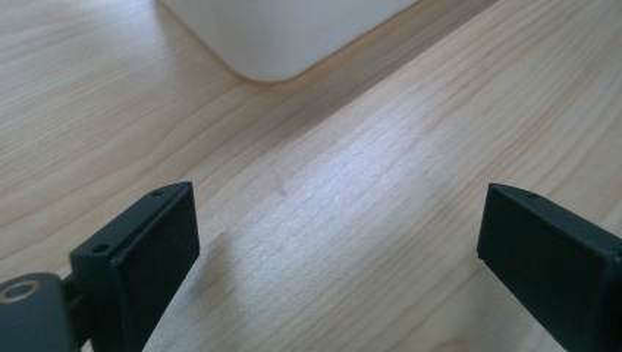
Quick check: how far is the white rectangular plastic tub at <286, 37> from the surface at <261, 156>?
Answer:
4.7 cm
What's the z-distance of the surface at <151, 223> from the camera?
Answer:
7.0 cm
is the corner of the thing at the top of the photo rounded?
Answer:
yes, it's rounded
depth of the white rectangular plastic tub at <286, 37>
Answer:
11.9 cm
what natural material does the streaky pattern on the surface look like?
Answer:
wood
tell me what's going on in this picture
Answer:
two dark gripper fingers reach in from the lower left and right over a pale wood-grain surface. at the top, the rounded corner of a smooth white object is partly in view. the space between the fingers is empty.
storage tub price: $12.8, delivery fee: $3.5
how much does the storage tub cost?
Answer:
$12.8
